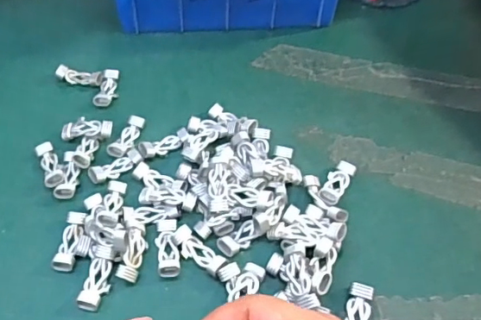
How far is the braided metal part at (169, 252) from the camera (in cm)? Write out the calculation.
Edges: (164, 219), (170, 278)
Real size ≈ 4.2 cm
Size in pixels = √((170 − 164)² + (278 − 219)²) = 59 px
Focal length ≈ 490 px
Distance = focal length × real size / size in pixels = 490 × 4.2 / 59 = 34.9 cm
